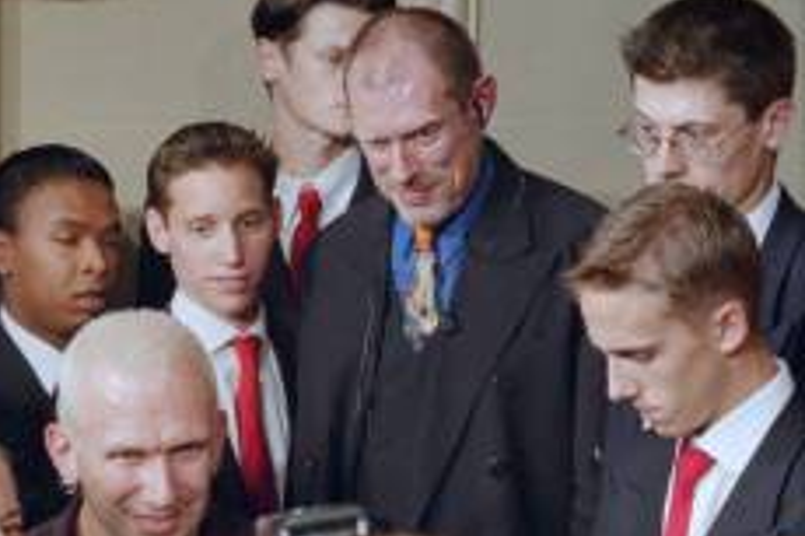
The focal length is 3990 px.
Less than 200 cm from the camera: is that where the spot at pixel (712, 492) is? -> no
